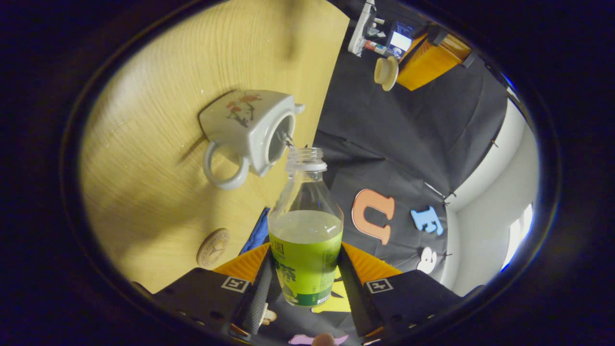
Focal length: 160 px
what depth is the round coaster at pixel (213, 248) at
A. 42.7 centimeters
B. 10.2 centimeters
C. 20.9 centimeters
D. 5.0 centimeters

C. 20.9 centimeters

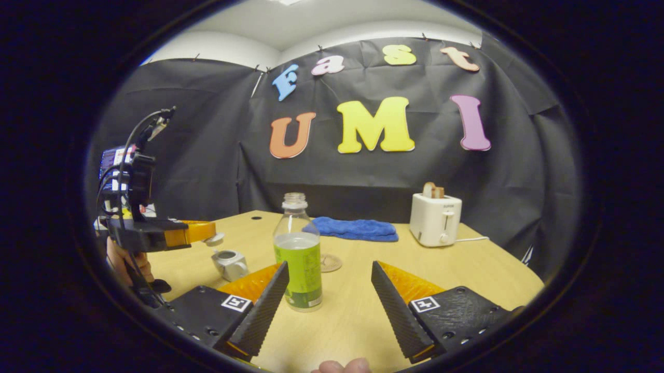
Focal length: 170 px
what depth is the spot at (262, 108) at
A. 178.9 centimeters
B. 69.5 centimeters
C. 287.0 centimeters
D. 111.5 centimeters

D. 111.5 centimeters

